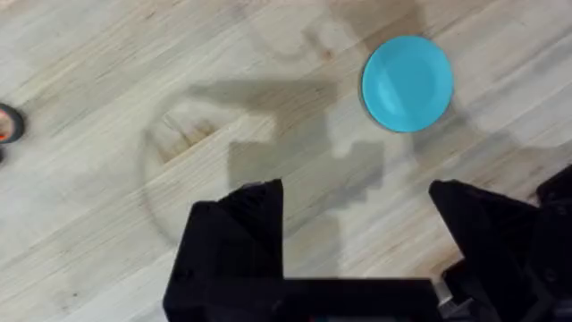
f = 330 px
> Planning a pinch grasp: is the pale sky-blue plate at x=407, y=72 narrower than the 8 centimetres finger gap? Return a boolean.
False
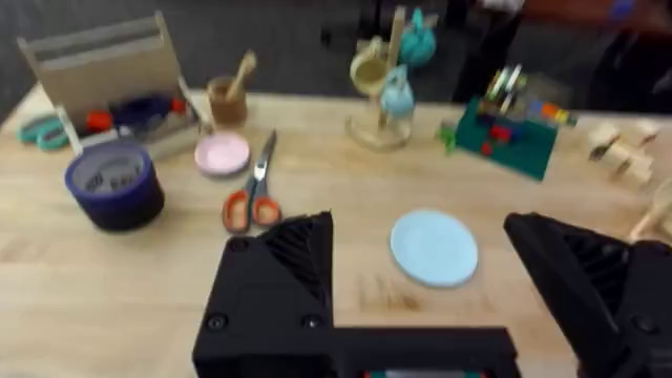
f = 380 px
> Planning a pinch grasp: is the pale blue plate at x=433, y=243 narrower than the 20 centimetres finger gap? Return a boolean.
True
